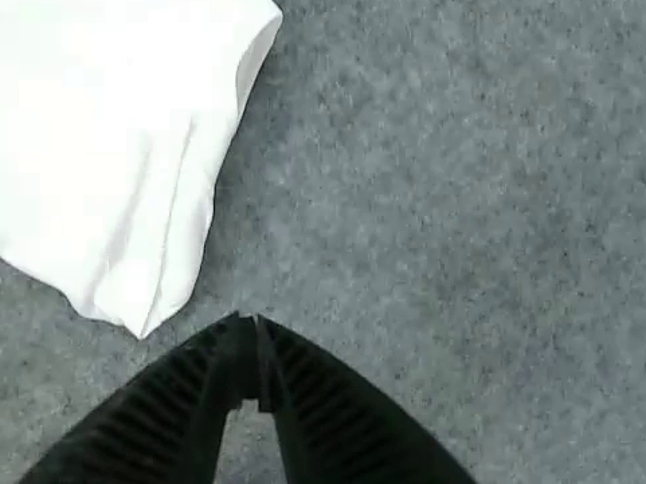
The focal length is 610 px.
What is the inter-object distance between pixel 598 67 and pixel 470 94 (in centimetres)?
6.3

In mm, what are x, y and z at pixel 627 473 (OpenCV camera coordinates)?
(169, 129, 348)

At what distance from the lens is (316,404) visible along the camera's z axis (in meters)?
0.105

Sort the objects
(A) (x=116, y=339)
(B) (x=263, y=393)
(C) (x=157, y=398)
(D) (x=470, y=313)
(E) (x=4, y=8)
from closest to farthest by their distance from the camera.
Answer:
(C) (x=157, y=398), (B) (x=263, y=393), (E) (x=4, y=8), (A) (x=116, y=339), (D) (x=470, y=313)

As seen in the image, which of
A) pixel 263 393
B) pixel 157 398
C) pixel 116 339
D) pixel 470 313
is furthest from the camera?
pixel 470 313

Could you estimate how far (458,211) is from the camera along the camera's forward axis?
28.3cm

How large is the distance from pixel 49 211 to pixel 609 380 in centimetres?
28.6

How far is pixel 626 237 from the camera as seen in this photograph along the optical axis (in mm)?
310

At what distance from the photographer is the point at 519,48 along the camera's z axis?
27.1 cm

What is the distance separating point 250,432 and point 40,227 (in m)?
0.131

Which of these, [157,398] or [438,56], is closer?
[157,398]

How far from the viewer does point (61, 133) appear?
22.8cm

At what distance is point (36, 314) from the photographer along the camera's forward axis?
242 millimetres

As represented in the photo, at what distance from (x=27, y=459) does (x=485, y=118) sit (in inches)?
9.77

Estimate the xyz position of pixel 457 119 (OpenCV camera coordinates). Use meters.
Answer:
(0.058, -0.053, 0.271)

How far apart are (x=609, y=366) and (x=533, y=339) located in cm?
5.0

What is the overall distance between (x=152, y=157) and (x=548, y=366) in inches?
8.66

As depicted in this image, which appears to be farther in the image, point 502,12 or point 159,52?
point 502,12

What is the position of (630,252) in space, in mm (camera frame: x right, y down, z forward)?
(152, 5, 313)

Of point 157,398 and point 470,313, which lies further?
point 470,313

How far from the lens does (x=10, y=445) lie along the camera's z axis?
0.252 meters

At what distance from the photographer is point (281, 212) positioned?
0.260 m

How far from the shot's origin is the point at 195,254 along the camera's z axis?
0.247m
